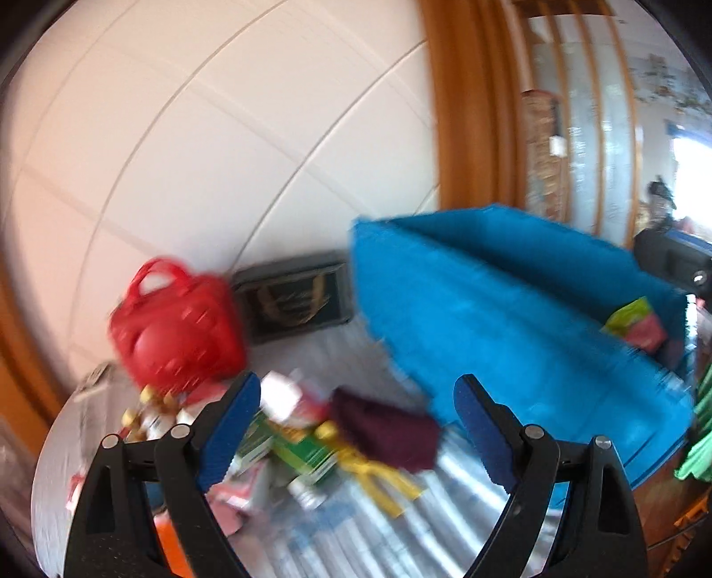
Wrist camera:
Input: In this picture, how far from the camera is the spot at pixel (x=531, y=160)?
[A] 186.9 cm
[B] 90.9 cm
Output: [B] 90.9 cm
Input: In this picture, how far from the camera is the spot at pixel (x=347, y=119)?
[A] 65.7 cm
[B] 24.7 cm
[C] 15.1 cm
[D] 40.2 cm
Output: [A] 65.7 cm
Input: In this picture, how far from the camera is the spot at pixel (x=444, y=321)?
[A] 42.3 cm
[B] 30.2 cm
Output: [B] 30.2 cm
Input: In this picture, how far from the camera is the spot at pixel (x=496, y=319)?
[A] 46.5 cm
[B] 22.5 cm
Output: [B] 22.5 cm
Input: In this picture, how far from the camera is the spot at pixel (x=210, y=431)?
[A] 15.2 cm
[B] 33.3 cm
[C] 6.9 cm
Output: [C] 6.9 cm
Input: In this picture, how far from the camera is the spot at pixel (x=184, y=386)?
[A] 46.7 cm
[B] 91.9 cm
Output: [A] 46.7 cm
